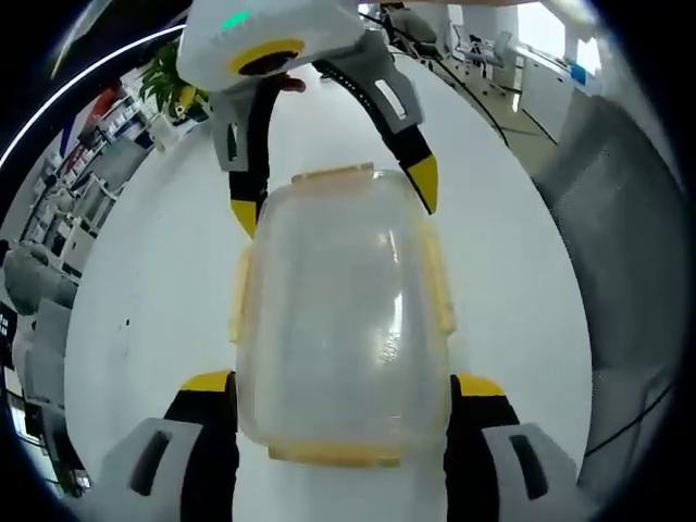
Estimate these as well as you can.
does the camera sit more than 0.073m from the spot at pixel (x=305, y=228) yes
Find the depth of the spot at pixel (x=510, y=375). Answer in a sentence. Measured from the camera, the spot at pixel (x=510, y=375) is 0.134m away.
Depth comparison between the spot at pixel (x=512, y=144) and the spot at pixel (x=291, y=289): which is farther? Answer in a sentence. Measured from the camera, the farther of the spot at pixel (x=512, y=144) and the spot at pixel (x=291, y=289) is the spot at pixel (x=512, y=144).
Tell me how far into the scene the spot at pixel (x=393, y=219) sits, measured from the camera. Answer in a sentence. By my estimate, the spot at pixel (x=393, y=219) is 0.152m from the camera.
how far between the spot at pixel (x=393, y=219) and the spot at pixel (x=291, y=289)
Answer in a sentence. The Euclidean distance from the spot at pixel (x=393, y=219) to the spot at pixel (x=291, y=289) measures 0.083m.
